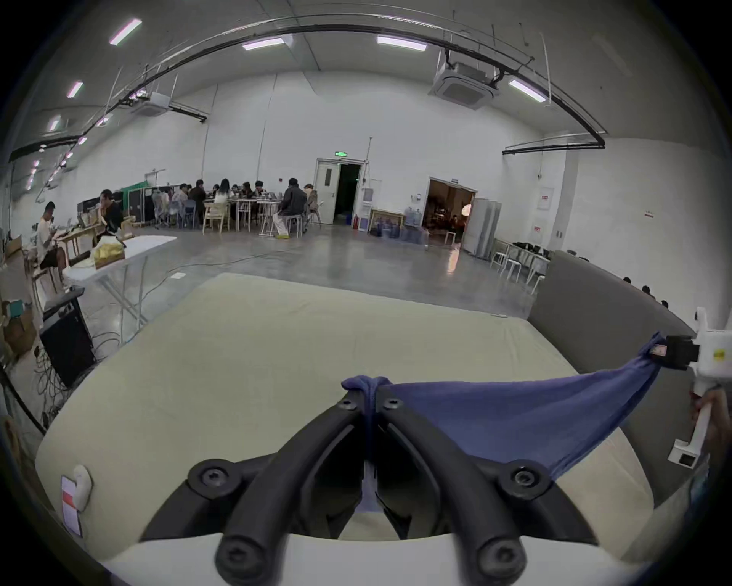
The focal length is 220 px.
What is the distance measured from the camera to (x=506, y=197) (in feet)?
19.655

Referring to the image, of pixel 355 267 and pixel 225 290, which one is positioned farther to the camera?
pixel 355 267

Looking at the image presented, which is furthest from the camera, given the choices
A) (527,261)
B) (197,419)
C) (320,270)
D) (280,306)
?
(527,261)

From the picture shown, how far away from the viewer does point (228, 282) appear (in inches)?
40.19

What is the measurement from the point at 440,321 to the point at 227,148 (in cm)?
838.6

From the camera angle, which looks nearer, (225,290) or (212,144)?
(225,290)

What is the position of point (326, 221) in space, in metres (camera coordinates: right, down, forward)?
(-1.263, -2.288, 6.586)

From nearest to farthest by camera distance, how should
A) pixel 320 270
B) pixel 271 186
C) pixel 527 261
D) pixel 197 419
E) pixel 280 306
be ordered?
pixel 197 419 < pixel 280 306 < pixel 320 270 < pixel 527 261 < pixel 271 186

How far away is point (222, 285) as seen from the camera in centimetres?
98.2

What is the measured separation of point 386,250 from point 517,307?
9.698 feet

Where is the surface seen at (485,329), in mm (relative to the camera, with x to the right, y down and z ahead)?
(612, 181, 1004)

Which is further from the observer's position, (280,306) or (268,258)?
(268,258)

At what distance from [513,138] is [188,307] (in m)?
9.068

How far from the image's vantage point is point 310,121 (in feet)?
16.930

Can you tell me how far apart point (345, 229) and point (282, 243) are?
269.4 cm

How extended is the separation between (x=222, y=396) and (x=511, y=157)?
28.915 feet

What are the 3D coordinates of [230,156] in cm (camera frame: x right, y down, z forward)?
(-459.2, -462.9, 544.5)

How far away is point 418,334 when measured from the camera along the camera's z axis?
2.895ft

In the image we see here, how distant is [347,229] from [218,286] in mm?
5589

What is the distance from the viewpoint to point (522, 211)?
6112mm

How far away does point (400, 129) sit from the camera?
528.5 centimetres

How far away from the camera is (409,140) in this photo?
5.446 m

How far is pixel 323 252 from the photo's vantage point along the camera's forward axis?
12.678ft
